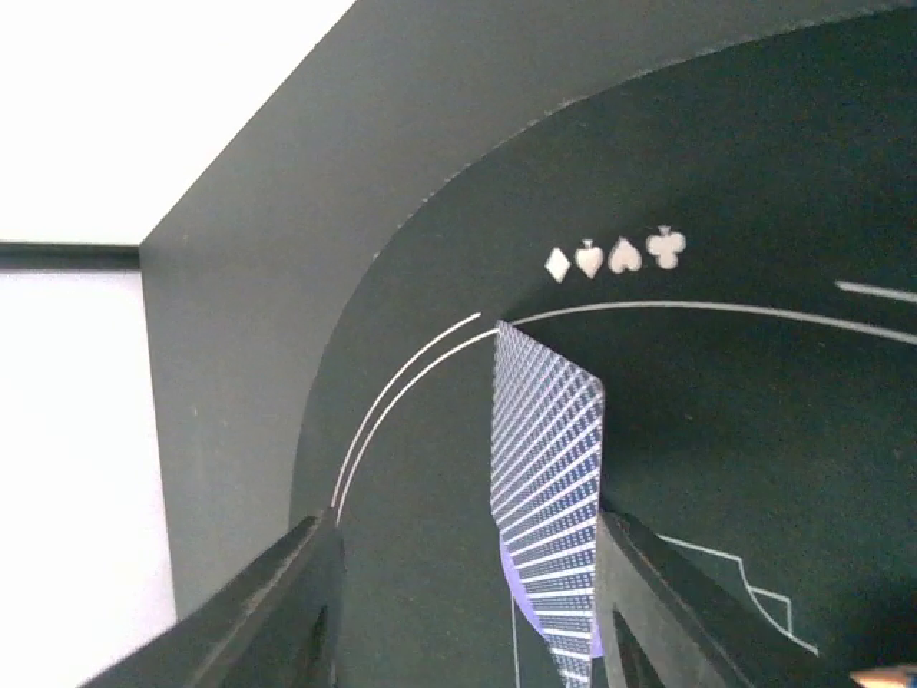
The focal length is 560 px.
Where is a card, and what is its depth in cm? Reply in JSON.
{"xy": [552, 489], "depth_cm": 14.5}
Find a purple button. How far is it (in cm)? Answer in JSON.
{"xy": [510, 576], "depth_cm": 17.6}
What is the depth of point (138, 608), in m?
0.68
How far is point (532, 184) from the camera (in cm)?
15.8
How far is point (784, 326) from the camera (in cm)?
10.8
